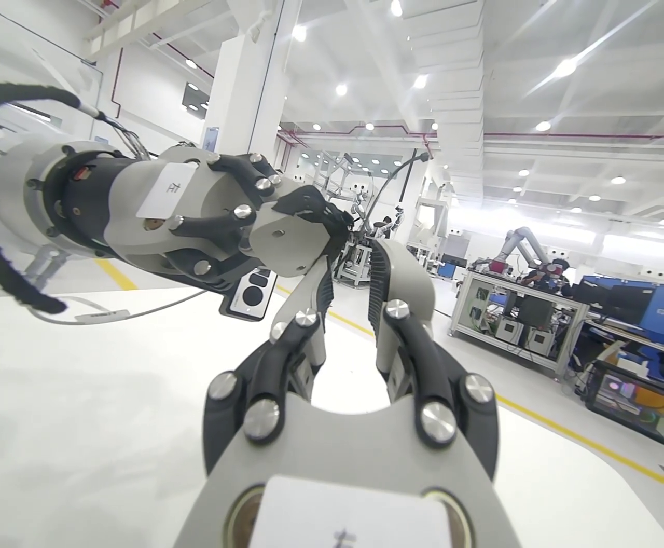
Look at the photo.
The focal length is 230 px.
Operator: From the camera's point of view, is point column 161, row 90 or point column 165, row 320 farther away?
Robot: point column 161, row 90
Operator: From the camera's point of view, is point column 584, row 30 or point column 514, row 181 farther away?
Robot: point column 514, row 181
Operator: From the camera's point of view, is point column 280, row 402 or point column 312, row 127 farther away?
Robot: point column 312, row 127
Operator: For this image, determine the depth of point column 370, row 103.
Robot: approx. 5.32 metres
